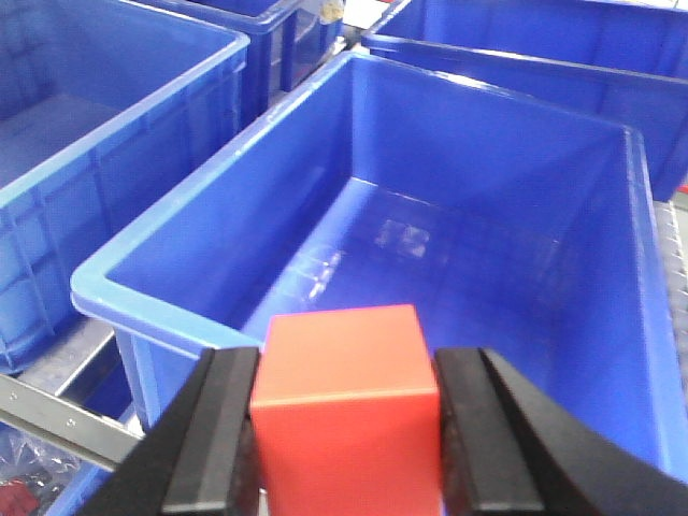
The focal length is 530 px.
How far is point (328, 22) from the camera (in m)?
0.86
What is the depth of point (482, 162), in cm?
64.5
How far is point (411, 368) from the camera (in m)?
0.10
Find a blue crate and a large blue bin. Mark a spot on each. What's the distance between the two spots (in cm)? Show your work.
Blue crate: pixel (120, 90), depth ≈ 72.8 cm
Large blue bin: pixel (441, 206), depth ≈ 70.2 cm
Gap across the image ≈ 45.9 cm
Depth gap = 72.8 − 70.2 = 2.6 cm
Straight-line distance = √(gap across the image² + depth gap²) = √(45.9² + 2.6²) = 46.0 cm
